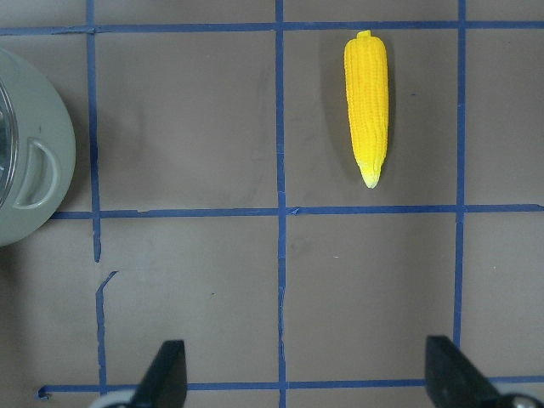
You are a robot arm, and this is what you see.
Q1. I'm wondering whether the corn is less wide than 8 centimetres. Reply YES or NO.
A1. YES.

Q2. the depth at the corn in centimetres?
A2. 47.4 centimetres.

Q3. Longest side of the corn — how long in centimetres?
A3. 19.2 centimetres.

